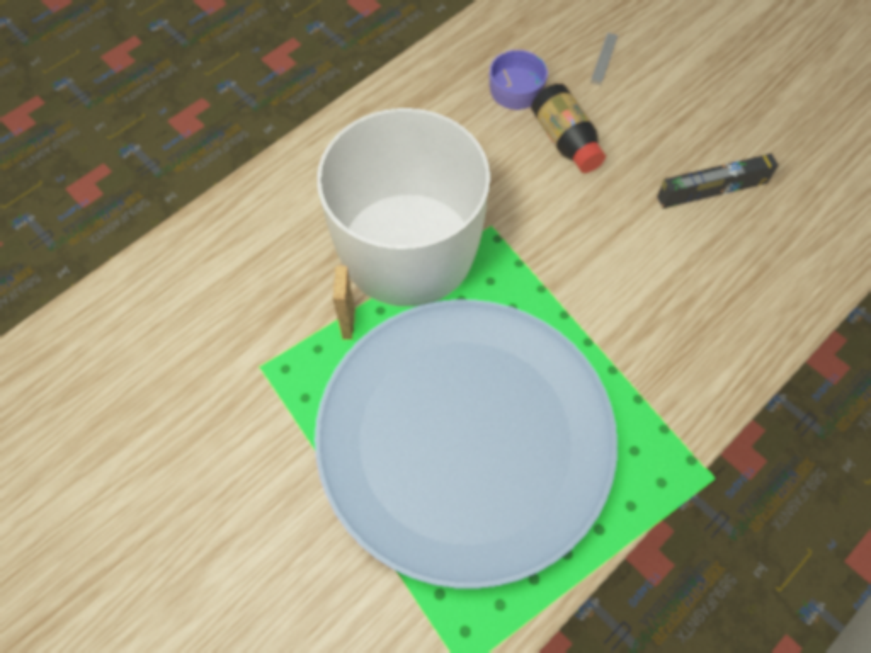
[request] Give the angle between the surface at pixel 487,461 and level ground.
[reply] 0°.
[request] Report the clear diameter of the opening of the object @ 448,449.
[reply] 24.8 cm.
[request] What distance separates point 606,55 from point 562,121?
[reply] 14.1 cm.
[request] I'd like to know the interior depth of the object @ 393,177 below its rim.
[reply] 11.5 cm.
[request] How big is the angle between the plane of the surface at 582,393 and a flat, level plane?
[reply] 23°.
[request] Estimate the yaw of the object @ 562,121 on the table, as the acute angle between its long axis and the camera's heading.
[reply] 25°.
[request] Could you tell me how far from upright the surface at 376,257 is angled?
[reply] 1°.
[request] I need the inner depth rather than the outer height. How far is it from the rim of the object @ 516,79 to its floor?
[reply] 2.3 cm.
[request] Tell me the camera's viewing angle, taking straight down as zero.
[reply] 27°.
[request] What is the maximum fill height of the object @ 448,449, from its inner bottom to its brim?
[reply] 1.5 cm.
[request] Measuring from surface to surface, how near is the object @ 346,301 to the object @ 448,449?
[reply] 1.2 cm.
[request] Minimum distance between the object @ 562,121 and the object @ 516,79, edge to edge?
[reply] 1.3 cm.
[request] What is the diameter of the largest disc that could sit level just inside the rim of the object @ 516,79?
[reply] 5.8 cm.
